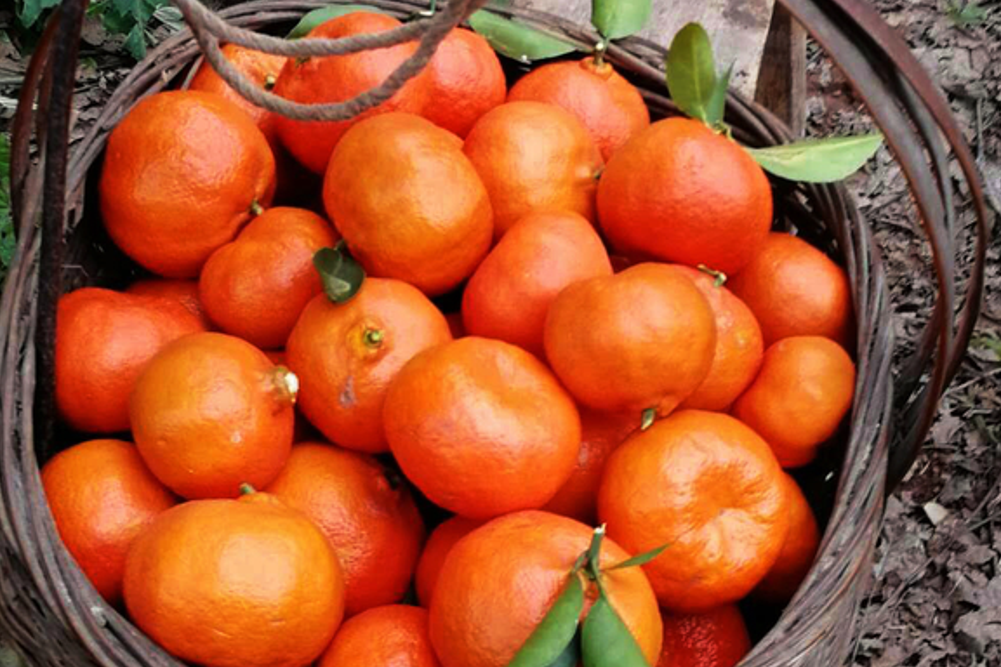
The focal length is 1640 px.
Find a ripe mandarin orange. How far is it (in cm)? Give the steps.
Pixel: (522, 598)
Edges: (430, 610), (654, 596)
Apparent size = √((654 - 430)² + (610 - 596)²) = 224 px
Real size ≈ 7.0 cm
Depth = focal length · real size / apparent size = 1640 · 7.0 / 224 = 51.2 cm
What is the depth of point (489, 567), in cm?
51.0
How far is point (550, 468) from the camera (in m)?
0.539
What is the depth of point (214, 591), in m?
0.502
